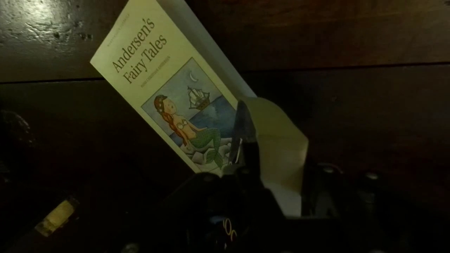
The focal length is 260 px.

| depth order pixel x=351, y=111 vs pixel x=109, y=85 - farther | pixel x=109, y=85 |
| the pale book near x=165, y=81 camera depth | 27.3 cm |
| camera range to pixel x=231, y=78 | 26.0 cm |
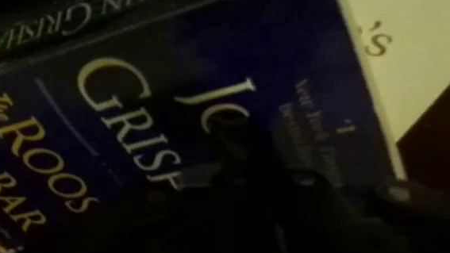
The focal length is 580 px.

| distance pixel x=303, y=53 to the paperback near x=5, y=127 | 8.9 cm |
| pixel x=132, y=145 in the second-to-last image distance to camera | 37.9 cm |
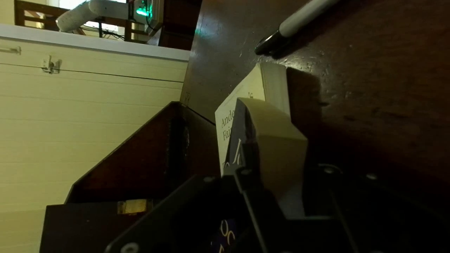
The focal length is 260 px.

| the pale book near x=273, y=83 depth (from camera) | 24.0 cm |
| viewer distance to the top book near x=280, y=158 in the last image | 14.2 cm |
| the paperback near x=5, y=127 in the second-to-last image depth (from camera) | 16.8 cm |
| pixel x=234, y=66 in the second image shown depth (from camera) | 15.0 cm |
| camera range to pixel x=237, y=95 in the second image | 15.7 cm |
